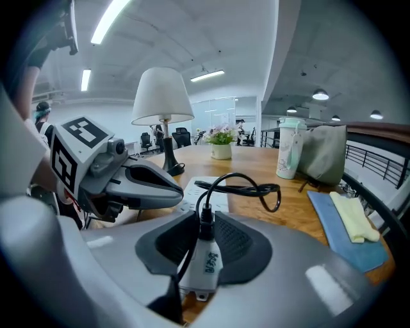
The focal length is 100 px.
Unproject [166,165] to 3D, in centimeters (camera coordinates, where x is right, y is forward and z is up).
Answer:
(-14.7, 34.7, -0.5)

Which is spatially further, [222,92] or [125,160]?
[222,92]

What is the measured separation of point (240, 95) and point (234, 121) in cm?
108.3

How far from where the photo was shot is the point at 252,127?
13.582 feet

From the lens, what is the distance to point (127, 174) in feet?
0.362

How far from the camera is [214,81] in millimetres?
3353

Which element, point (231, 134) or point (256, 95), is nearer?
point (231, 134)

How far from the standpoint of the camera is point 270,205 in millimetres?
172

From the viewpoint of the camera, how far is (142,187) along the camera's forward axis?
11.0 centimetres

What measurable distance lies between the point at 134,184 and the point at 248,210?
19.6 cm

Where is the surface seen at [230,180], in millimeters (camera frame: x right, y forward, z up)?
(76, 289, -49)

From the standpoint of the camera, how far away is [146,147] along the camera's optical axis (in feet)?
14.865

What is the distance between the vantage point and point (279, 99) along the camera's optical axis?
380.1cm

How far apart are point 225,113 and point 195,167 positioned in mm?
4107

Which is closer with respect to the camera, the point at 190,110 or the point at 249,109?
the point at 190,110

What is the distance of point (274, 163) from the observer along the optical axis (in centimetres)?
40.0

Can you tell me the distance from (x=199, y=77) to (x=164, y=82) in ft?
12.120
